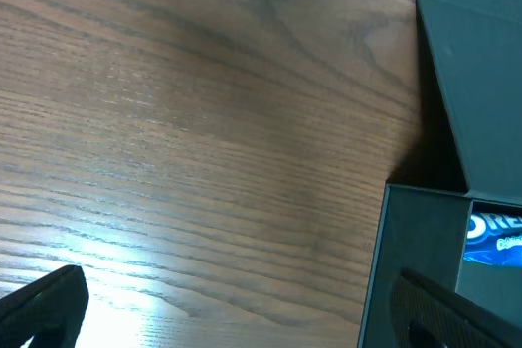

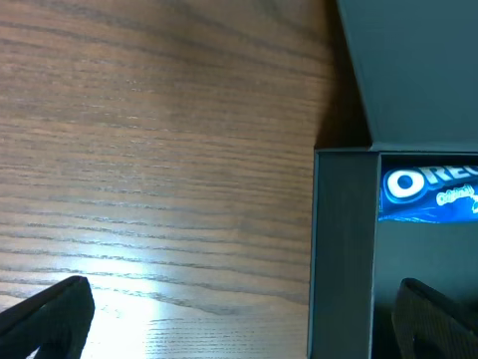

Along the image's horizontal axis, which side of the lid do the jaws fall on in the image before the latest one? Left
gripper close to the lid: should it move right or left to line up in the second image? Right
